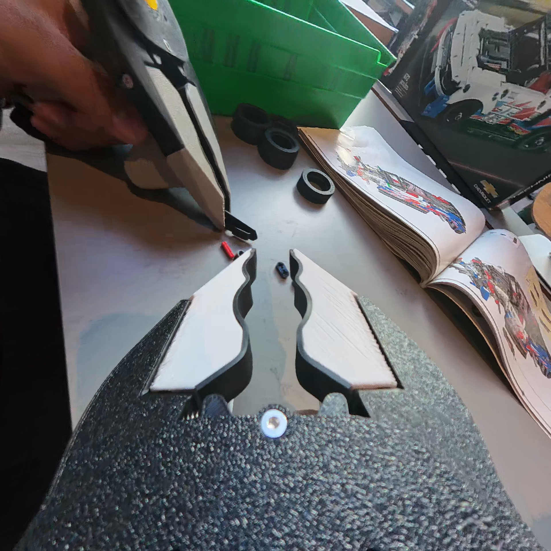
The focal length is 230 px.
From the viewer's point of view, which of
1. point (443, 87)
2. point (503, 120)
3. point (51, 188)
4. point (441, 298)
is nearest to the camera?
point (51, 188)

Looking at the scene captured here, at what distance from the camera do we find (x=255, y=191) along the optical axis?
0.24 m

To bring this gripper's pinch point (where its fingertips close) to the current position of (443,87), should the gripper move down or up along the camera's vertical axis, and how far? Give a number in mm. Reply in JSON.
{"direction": "up", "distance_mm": 378}

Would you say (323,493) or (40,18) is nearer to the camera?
(323,493)

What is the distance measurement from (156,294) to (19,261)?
160mm

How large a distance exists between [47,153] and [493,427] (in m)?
0.43

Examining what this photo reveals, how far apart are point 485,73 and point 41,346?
2.407ft

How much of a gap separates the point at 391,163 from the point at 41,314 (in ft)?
1.47

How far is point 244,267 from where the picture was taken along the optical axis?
11.7cm

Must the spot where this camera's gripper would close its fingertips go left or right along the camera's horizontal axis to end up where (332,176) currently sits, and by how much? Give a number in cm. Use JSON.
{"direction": "right", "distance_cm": 7.2}

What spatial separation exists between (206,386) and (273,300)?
0.12 meters

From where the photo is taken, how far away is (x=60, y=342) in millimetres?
186

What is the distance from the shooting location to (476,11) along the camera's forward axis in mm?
422

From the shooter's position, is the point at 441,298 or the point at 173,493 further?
the point at 441,298

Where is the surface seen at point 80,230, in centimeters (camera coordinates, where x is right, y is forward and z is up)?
(-13.3, 15.7, 3.1)

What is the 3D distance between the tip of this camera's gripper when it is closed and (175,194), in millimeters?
114

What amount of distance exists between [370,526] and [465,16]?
746mm

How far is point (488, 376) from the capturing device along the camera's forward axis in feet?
0.77

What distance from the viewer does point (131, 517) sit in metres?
0.04

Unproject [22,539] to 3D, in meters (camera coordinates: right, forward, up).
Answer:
(-0.044, 0.040, -0.046)

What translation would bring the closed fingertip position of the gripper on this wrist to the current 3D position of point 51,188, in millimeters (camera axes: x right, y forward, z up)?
(-158, 11, 47)

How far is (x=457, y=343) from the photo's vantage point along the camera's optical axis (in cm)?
24.0

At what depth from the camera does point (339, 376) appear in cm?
6.6

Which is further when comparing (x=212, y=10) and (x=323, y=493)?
(x=212, y=10)

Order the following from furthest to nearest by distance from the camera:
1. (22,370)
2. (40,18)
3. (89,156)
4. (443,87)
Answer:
(443,87)
(89,156)
(22,370)
(40,18)

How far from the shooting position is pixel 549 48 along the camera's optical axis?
357mm

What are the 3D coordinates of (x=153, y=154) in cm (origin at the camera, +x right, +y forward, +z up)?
(-8.2, 15.6, 8.2)
